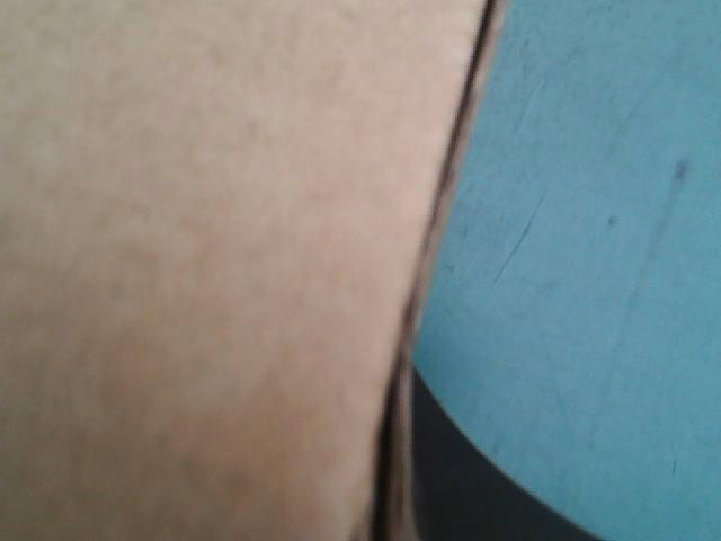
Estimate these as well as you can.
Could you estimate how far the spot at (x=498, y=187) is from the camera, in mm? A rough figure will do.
237
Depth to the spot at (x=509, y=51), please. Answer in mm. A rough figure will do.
240
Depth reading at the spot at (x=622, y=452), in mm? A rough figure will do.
230
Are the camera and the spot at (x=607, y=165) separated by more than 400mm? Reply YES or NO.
NO
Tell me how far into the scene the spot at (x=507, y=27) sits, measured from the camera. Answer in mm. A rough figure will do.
240
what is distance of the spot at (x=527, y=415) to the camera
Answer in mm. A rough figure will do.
232
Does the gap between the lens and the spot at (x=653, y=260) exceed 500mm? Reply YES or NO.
NO
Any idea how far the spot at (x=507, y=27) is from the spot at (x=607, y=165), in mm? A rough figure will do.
72
